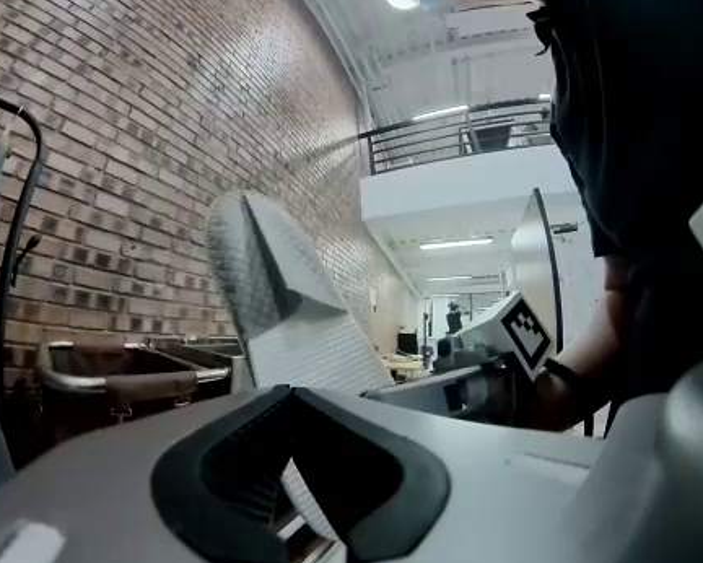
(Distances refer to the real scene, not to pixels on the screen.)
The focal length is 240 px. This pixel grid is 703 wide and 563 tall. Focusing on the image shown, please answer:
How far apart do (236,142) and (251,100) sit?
1.305 feet

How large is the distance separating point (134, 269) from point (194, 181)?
1.499ft

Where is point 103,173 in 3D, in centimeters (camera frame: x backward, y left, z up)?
(-46.9, 74.5, 34.1)

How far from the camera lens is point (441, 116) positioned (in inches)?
132.30

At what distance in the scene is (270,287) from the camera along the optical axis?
0.195 m

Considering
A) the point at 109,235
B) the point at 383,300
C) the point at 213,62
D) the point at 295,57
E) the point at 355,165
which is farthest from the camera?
the point at 383,300

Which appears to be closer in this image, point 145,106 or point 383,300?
point 145,106

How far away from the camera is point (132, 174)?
567mm

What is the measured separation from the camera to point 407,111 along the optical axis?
461.8 centimetres

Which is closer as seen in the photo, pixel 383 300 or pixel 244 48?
pixel 244 48

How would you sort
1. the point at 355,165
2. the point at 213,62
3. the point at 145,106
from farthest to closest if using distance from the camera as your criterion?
1. the point at 355,165
2. the point at 213,62
3. the point at 145,106

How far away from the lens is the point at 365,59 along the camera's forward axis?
358.7 cm

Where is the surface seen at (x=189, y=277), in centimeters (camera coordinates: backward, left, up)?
(-80.4, 61.4, 1.1)

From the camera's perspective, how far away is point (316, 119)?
2135mm

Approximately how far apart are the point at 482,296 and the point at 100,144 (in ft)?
21.998

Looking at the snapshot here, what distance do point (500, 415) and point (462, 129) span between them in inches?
160.23

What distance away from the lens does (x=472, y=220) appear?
3404 millimetres

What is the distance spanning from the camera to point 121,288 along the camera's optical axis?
1.785 ft

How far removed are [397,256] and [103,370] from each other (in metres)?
4.993

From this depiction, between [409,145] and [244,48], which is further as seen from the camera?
[409,145]

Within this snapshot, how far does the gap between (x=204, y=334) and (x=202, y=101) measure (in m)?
1.088

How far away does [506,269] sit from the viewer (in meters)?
3.374

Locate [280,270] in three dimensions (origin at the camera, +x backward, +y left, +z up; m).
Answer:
(-0.197, 0.058, 0.009)
